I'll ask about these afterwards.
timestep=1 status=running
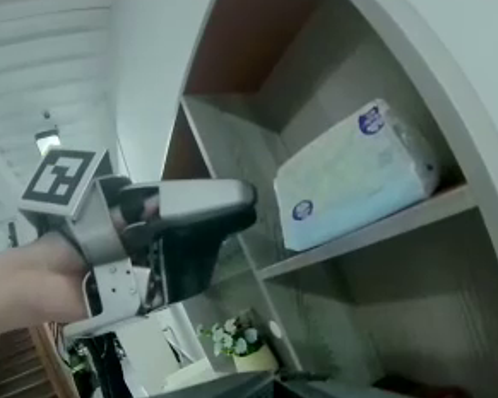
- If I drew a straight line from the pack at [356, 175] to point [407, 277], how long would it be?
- 174 mm
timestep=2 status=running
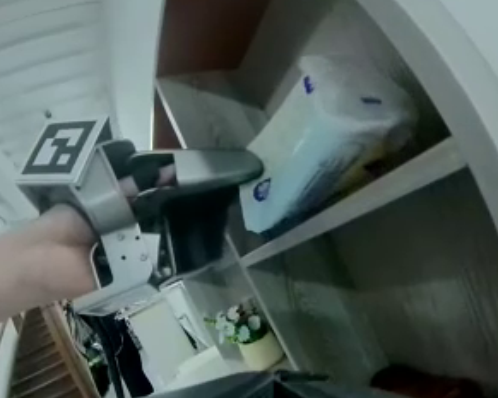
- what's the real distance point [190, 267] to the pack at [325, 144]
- 170 mm
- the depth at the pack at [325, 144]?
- 152 mm
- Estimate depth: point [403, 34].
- 78 mm
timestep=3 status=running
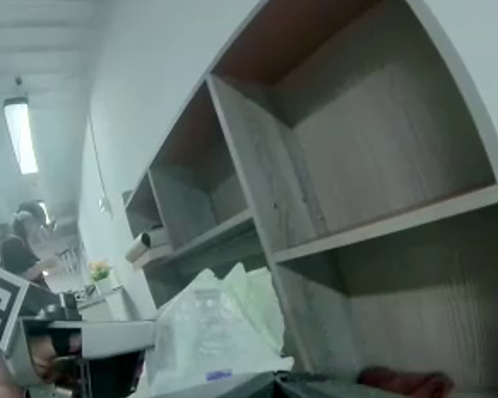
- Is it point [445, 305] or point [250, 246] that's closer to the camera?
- point [445, 305]
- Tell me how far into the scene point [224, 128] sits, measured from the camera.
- 353 mm
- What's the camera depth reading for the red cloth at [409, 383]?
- 269 mm
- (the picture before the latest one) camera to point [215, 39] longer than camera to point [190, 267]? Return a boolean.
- true
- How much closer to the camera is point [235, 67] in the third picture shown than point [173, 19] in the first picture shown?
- 308 mm
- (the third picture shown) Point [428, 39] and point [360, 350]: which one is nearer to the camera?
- point [428, 39]
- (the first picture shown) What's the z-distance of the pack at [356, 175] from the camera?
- 197 mm
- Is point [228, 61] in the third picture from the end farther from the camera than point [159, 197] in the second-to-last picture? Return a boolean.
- true
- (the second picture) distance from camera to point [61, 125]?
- 193 mm
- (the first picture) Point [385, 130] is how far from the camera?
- 184 mm
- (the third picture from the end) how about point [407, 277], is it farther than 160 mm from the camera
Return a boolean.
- true
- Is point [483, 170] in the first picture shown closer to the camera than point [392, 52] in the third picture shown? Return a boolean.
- true
